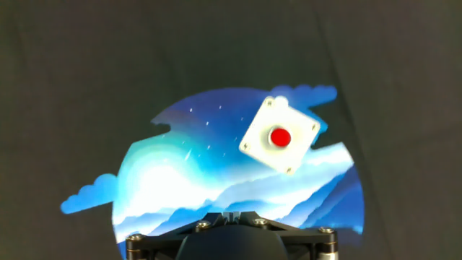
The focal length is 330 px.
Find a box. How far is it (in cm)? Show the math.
Location: (258, 141)
Opposite edges: (253, 119), (307, 149)
Size in pixels = sqrt((307 - 253)^2 + (149 - 119)^2) = 62 px
Actual size: about 7.3 cm
Depth = focal length * actual size / size in pixels = 330 * 7.3 / 62 = 38.9 cm
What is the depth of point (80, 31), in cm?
47.3
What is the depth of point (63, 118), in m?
0.481
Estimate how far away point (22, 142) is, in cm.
48.5
